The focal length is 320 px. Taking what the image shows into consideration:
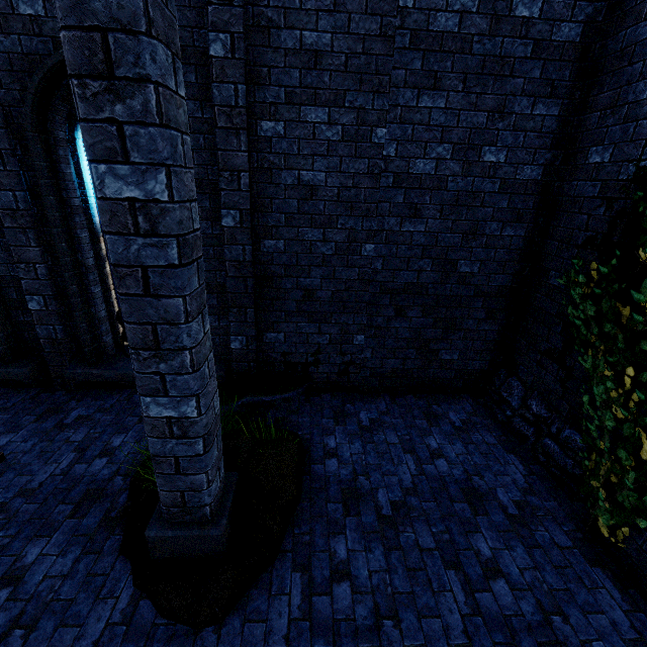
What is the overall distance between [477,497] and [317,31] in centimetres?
592

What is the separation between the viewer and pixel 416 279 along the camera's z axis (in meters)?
5.08

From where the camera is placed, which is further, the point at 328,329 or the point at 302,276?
the point at 328,329

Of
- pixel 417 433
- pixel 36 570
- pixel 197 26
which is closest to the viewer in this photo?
pixel 36 570

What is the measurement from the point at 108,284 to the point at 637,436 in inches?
274

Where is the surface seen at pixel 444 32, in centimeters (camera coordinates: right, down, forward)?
(145, -350, 389)

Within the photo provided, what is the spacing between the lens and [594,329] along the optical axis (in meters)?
3.75

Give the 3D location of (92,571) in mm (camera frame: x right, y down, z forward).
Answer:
(-2155, 2315, 3018)

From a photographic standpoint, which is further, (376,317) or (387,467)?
(376,317)

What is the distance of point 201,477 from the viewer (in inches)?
110

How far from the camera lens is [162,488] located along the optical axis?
9.24 feet

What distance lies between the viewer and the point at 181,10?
12.2 ft

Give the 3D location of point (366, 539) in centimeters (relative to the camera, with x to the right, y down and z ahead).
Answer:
(45, 228, 342)

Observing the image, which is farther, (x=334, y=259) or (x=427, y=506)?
(x=334, y=259)

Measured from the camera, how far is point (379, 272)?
16.4 feet

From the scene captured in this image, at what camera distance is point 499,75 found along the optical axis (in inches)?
161

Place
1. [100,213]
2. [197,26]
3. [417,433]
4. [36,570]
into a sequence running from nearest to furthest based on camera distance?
1. [100,213]
2. [36,570]
3. [197,26]
4. [417,433]

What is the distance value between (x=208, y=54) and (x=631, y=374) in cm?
579

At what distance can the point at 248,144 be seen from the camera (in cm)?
421

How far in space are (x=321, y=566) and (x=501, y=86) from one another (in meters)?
5.94

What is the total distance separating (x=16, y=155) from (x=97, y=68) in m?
3.89

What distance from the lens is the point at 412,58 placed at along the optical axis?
3979mm

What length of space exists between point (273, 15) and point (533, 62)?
3.23 meters
